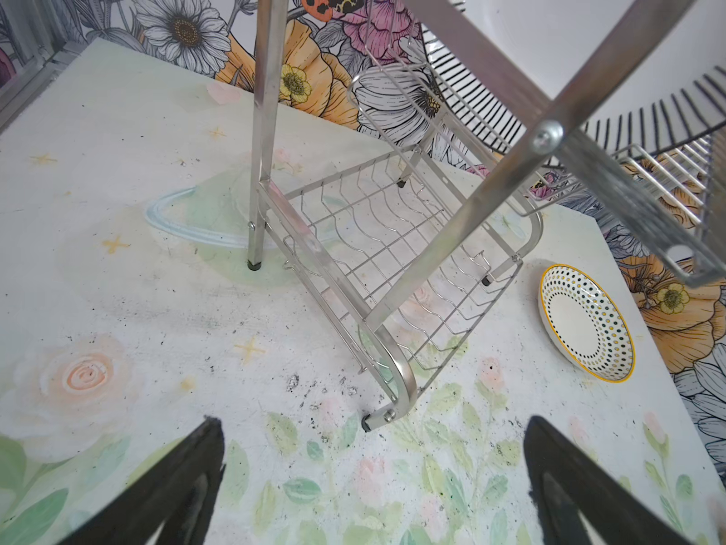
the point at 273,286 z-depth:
393mm
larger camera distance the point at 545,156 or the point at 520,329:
The point at 520,329
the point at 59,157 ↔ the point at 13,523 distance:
348mm
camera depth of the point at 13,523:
242mm
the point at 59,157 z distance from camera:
378mm
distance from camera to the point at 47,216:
344mm
